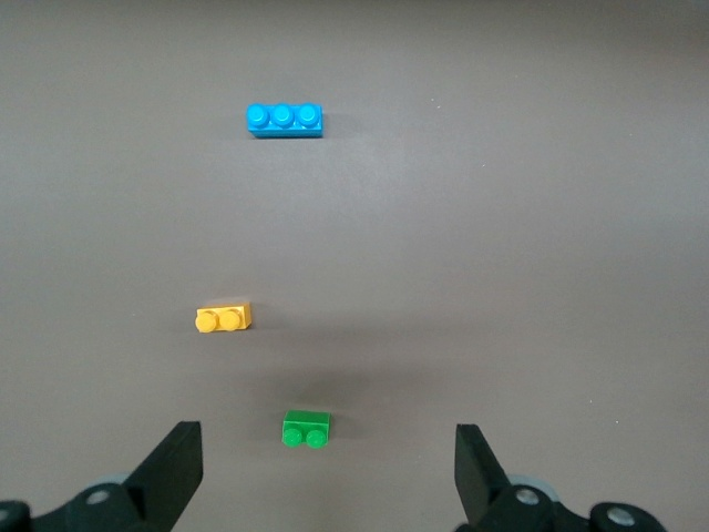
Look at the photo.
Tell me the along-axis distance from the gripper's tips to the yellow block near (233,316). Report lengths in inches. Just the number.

15.4

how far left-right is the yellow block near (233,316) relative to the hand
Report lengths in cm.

left: 15.3

